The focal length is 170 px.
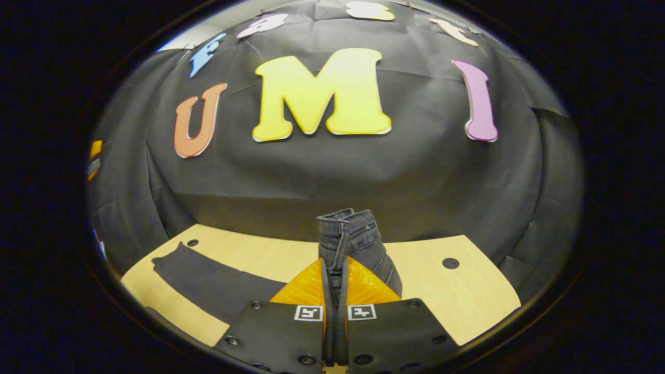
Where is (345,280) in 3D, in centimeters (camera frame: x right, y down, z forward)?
(0.8, 6.8, 9.8)

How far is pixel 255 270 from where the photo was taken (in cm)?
37.2

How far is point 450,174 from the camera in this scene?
405 mm

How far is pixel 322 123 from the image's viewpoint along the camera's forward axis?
1.273 ft

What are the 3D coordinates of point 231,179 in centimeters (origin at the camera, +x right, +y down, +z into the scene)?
(-31.3, -3.9, 45.1)

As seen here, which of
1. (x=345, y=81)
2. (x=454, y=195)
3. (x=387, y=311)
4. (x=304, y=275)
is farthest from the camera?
(x=454, y=195)

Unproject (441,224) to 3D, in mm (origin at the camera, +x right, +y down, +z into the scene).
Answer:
(367, 127, 474)

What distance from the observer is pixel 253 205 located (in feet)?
1.601

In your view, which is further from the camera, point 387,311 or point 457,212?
point 457,212

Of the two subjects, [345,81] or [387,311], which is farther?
[345,81]

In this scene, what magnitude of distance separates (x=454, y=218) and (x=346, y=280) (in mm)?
549

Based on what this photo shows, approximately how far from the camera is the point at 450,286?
0.822ft

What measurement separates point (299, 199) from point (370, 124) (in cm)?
30.1

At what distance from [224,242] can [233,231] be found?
74 millimetres

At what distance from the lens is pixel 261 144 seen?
0.417 meters

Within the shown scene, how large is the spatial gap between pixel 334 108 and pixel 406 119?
0.184 meters

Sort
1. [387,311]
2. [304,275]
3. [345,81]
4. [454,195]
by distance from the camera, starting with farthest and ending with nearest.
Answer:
[454,195]
[345,81]
[304,275]
[387,311]

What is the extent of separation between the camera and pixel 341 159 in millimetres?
419

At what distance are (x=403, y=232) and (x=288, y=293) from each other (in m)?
0.487

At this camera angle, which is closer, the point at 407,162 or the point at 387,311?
the point at 387,311

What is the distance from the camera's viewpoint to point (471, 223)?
1.526ft

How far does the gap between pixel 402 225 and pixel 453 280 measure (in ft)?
0.838

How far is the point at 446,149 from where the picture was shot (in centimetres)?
38.0
